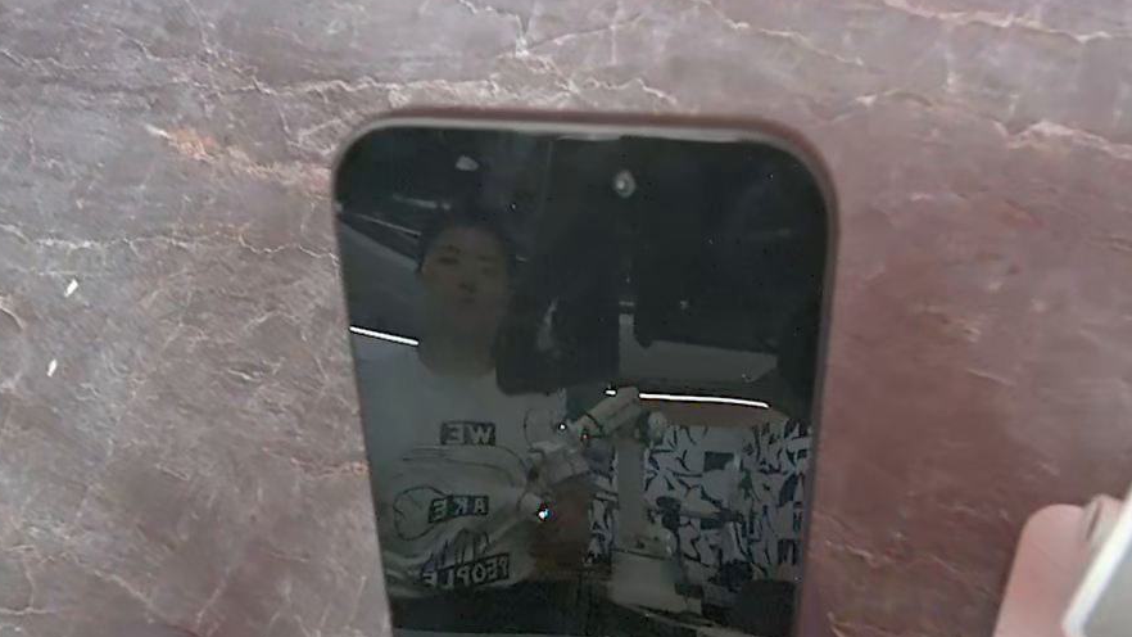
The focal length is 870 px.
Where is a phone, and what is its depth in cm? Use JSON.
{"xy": [588, 274], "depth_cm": 12.0}
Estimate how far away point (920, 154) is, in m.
0.268
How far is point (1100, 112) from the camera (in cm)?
26.3
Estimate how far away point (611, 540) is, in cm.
13.8
